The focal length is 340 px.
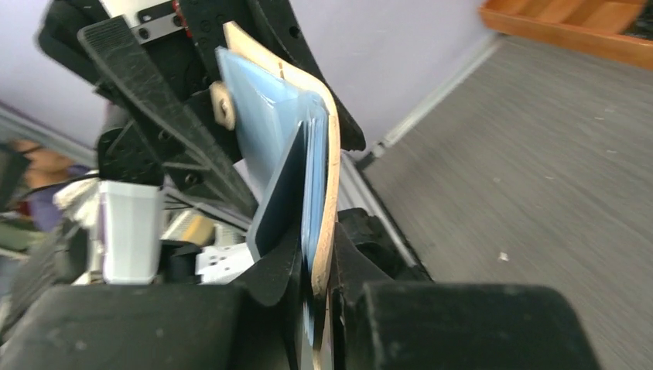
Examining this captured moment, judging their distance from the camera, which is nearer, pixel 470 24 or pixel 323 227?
pixel 323 227

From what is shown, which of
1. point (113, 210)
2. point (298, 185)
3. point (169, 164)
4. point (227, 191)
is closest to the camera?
point (298, 185)

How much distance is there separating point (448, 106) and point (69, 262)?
70.4 centimetres

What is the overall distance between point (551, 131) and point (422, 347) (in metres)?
0.566

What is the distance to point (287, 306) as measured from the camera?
0.074 m

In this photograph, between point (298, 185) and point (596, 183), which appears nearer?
point (298, 185)

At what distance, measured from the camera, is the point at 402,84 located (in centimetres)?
72.6

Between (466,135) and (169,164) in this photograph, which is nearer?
(169,164)

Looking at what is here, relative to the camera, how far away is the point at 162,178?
30.9 cm

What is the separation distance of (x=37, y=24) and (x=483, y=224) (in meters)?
0.709

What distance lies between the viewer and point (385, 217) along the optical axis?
62.4 cm

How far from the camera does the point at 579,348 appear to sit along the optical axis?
0.031 meters

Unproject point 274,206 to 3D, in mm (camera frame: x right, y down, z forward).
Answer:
(-18, 7, 116)

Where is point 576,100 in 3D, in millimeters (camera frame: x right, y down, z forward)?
(362, -122, 485)

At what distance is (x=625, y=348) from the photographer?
0.339m

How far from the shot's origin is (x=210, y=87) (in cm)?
20.0

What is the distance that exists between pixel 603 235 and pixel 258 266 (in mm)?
459

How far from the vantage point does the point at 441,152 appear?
607 mm

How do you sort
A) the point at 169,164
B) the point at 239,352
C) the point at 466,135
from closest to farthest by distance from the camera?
1. the point at 239,352
2. the point at 169,164
3. the point at 466,135

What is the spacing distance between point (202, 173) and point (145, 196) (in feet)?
0.561

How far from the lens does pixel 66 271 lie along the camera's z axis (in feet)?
1.682

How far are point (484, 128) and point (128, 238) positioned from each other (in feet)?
1.800

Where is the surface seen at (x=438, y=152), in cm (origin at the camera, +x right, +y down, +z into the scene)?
(20.3, -5.9, 61.0)
